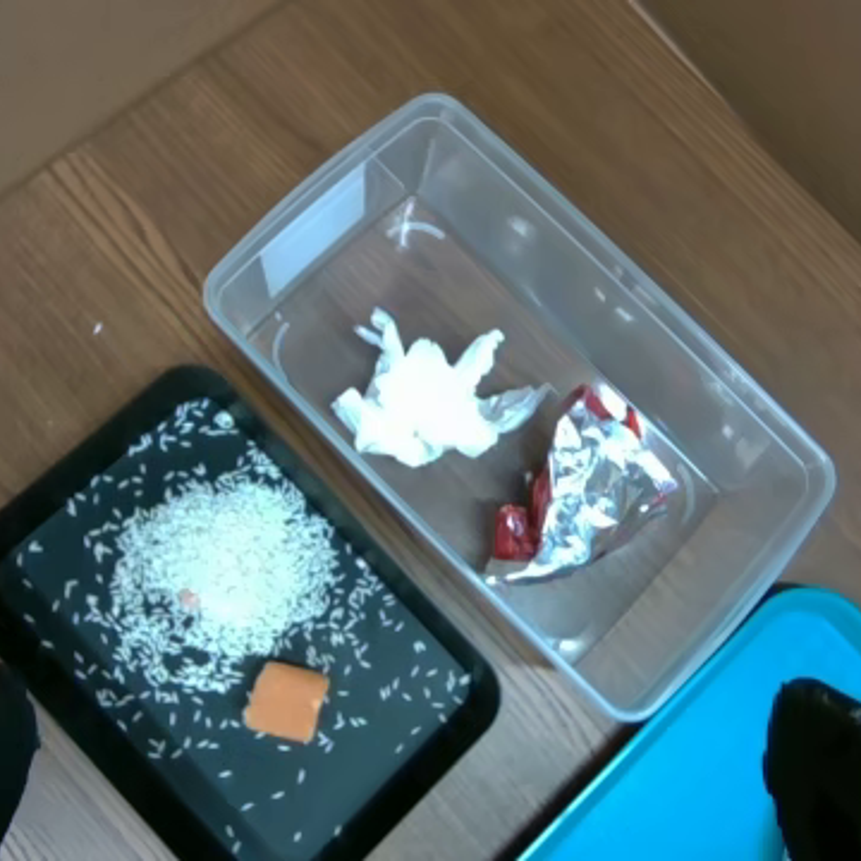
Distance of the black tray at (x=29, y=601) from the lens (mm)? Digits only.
448
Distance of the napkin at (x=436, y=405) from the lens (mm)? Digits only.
458
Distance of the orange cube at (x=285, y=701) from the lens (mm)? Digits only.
432
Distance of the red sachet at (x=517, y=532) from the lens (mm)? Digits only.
444
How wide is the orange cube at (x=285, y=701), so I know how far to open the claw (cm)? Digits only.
3.9
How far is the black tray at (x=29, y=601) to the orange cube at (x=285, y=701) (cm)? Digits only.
16.0
